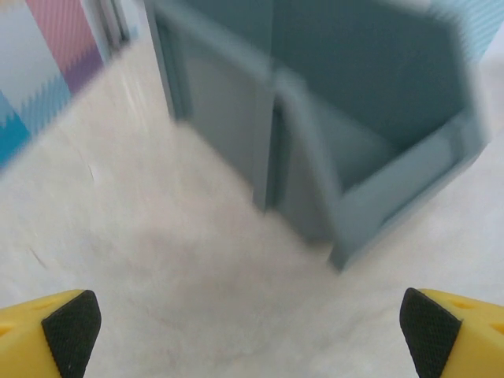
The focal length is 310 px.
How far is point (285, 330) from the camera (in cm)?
18.3
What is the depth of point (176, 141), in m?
0.29
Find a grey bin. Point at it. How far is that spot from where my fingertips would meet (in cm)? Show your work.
Where the fingertips would meet: at (250, 307), depth: about 9.3 cm
Grey bin: at (335, 101), depth: about 31.0 cm
Ahead = object depth - fingertip depth = 31.0 - 9.3 = 21.7 cm
Right of the fingertips: about 8.7 cm
Down from the fingertips: about -12.4 cm
Straight-line distance = sqrt(ahead^2 + right^2 + down^2) = sqrt(21.7^2 + 8.7^2 + (-12.4)^2) = 26.5 cm
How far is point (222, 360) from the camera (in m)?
0.17
